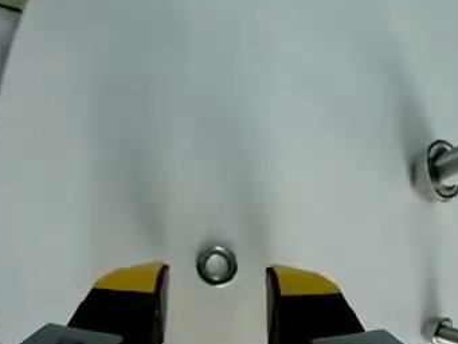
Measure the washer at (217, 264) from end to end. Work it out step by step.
Physical size ≈ 1.9 cm
Edge pixels: (196, 264), (237, 264)
Size in pixels = 237 − 196 = 41 px
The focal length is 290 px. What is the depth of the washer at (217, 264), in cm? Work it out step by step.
Depth = focal length × physical size / size in pixels = 290 × 1.9 / 41 = 13.4 cm
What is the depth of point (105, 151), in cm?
14.4
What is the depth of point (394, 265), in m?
0.118
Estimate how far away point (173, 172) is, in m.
0.139
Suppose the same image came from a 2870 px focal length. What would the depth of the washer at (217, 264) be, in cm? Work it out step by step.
Depth = focal length × physical size / size in pixels = 2870 × 1.9 / 41 = 133.0 cm
